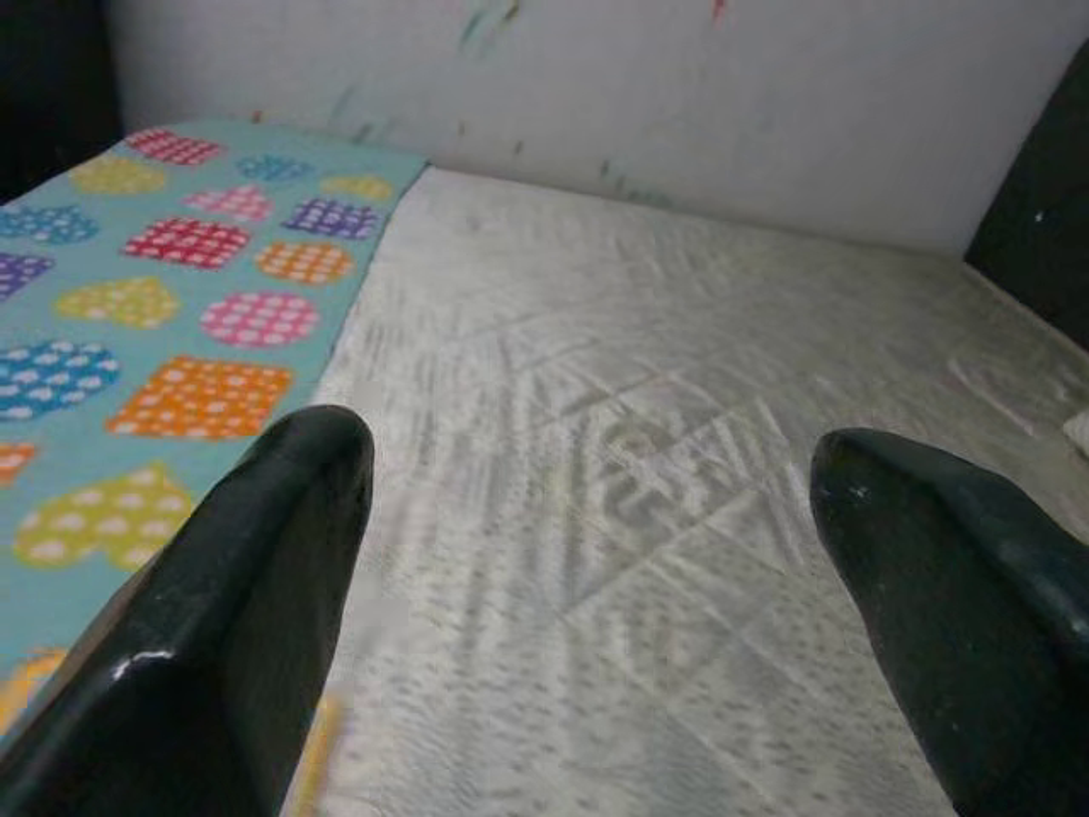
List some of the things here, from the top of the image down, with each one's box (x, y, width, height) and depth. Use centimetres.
- teal patterned blanket: [0, 123, 425, 611], 79.0 cm
- white cloth: [318, 170, 771, 647], 72.2 cm

